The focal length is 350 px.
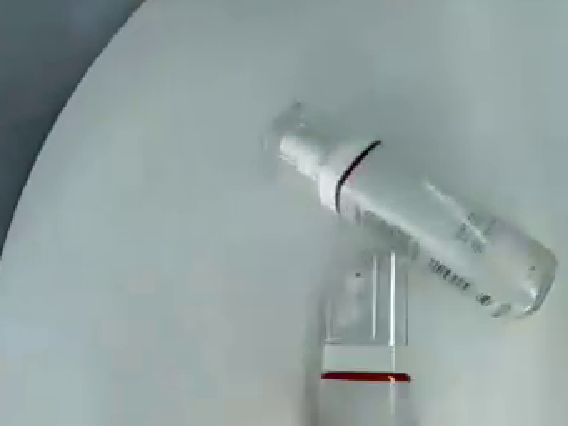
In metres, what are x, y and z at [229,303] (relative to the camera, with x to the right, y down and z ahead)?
(-0.023, 0.036, 0.138)

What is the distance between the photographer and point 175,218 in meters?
0.16

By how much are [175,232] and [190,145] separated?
0.159 ft

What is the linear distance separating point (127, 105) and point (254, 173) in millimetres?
116

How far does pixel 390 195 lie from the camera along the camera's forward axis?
0.11 m

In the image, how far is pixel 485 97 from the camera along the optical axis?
0.17m

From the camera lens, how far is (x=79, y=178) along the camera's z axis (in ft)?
0.63

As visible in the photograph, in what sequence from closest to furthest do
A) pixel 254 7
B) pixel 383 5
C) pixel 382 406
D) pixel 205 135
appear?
pixel 382 406, pixel 205 135, pixel 383 5, pixel 254 7

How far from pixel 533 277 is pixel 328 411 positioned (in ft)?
0.26

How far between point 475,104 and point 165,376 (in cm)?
20.0

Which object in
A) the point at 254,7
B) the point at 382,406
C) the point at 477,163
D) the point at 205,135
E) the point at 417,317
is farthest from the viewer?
the point at 254,7

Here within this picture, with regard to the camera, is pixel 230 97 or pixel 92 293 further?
pixel 230 97

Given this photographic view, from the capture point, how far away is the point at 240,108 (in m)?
0.18

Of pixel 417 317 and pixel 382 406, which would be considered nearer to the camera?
pixel 382 406

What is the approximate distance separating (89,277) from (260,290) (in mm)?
94

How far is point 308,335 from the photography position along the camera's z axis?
0.13m

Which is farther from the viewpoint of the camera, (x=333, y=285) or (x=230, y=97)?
(x=230, y=97)

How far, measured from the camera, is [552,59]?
0.584 feet

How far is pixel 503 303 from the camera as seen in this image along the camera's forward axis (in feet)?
0.32

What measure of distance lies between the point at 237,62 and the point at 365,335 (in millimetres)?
178

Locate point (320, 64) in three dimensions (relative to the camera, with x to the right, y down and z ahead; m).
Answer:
(0.017, -0.087, 0.192)

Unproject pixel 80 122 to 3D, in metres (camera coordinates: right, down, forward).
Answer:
(-0.147, -0.071, 0.217)

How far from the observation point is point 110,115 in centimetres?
21.0
